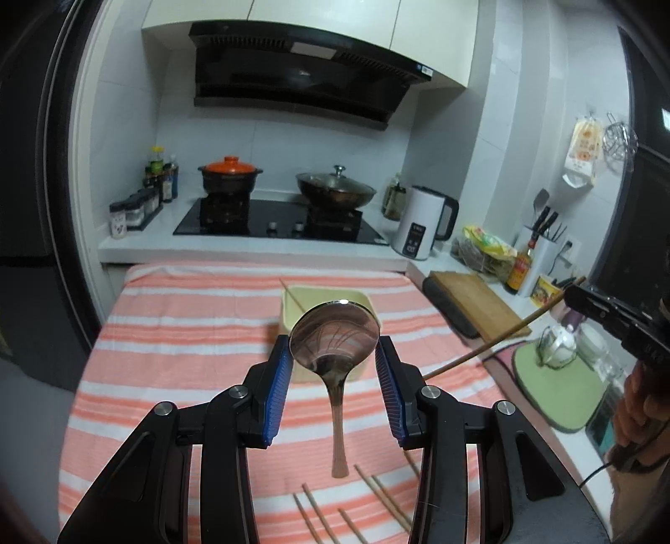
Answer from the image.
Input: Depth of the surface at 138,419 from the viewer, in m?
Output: Somewhere near 0.270 m.
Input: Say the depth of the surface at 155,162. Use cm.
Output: Looks like 81.5 cm.
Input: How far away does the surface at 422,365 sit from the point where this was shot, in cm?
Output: About 51.7 cm.
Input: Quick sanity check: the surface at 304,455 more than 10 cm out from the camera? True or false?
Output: true
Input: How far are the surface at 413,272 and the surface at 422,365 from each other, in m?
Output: My estimate is 0.395 m.
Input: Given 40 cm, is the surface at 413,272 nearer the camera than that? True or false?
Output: false
